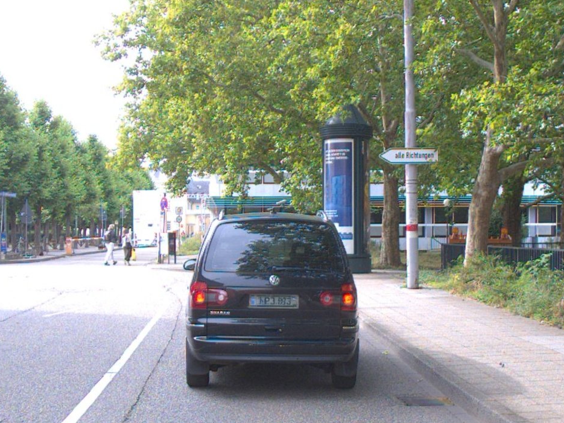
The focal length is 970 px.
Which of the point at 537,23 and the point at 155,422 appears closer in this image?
the point at 155,422

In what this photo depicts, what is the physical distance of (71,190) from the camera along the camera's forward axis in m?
69.4

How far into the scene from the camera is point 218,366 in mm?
8923

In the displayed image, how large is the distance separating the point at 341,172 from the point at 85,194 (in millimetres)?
49636

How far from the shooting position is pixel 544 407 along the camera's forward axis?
26.4ft

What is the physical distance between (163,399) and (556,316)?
7.31 meters

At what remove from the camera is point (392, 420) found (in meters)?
8.32

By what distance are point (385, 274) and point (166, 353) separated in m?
17.2

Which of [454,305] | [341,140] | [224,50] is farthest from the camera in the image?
[341,140]

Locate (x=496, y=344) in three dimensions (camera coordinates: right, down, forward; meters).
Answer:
(2.68, 1.59, 12.19)

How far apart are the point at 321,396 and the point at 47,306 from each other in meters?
11.5

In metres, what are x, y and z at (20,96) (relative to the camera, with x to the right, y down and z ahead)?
(-16.88, -7.05, 62.89)

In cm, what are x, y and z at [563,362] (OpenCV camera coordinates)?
(303, 155, 1047)

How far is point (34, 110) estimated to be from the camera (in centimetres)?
6901

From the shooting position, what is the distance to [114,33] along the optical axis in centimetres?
3192

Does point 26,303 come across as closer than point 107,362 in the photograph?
No

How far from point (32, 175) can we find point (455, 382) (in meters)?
54.7

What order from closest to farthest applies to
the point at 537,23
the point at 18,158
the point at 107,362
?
the point at 107,362, the point at 537,23, the point at 18,158

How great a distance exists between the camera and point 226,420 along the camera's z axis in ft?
26.8

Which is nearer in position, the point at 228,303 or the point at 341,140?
the point at 228,303

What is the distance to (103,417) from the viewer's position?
8.22 m

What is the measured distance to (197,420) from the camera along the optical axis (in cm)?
817

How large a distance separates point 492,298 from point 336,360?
390 inches
